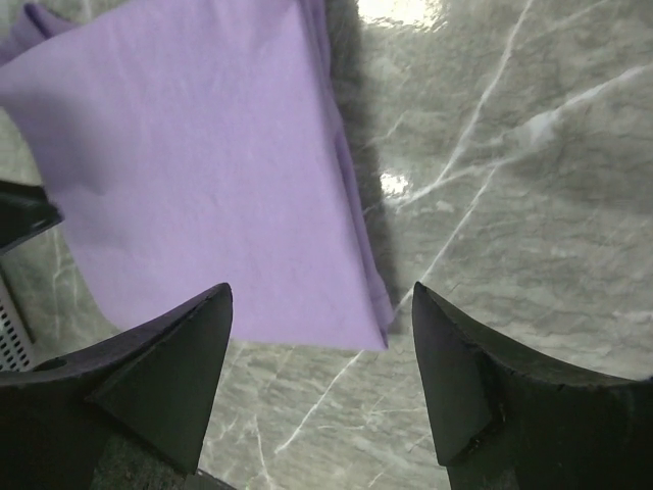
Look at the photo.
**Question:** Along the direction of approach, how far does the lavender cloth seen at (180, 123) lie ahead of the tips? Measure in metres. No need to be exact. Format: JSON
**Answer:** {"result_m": 0.11}

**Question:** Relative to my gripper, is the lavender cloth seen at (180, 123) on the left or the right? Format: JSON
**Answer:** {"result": "left"}

